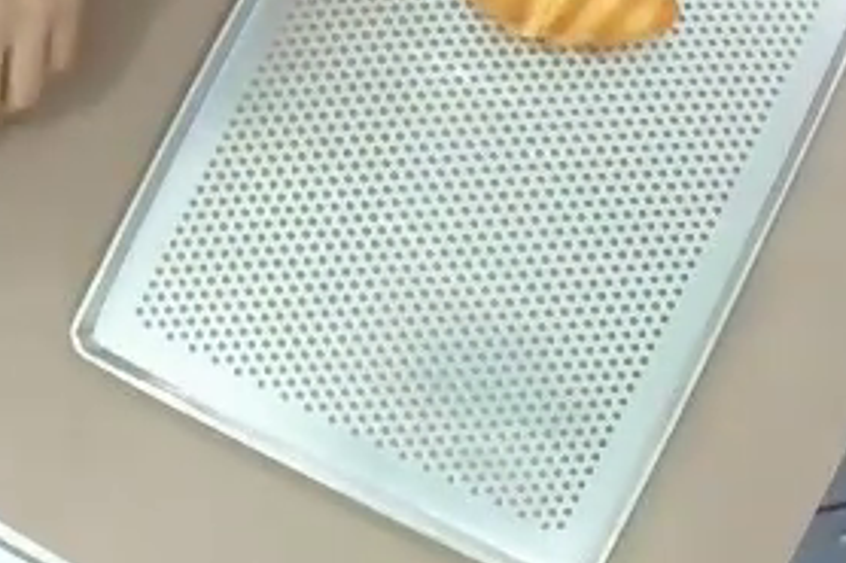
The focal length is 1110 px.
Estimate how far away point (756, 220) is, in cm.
57.8
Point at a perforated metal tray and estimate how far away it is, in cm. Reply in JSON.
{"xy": [430, 254], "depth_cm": 57.5}
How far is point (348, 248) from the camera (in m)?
0.57
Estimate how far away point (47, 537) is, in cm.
57.1
